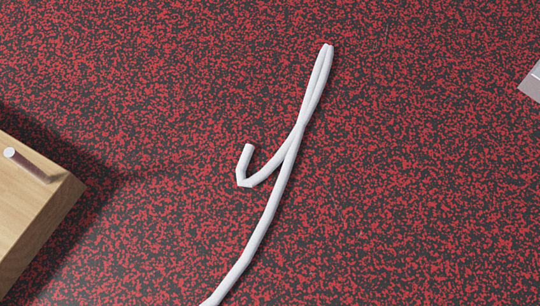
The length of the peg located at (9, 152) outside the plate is 4.5 centimetres.
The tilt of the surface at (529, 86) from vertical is 0°.
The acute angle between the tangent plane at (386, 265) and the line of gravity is 90°.
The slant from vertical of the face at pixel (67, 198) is 0°.
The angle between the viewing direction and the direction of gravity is 21°.
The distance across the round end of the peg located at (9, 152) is 0.5 centimetres.
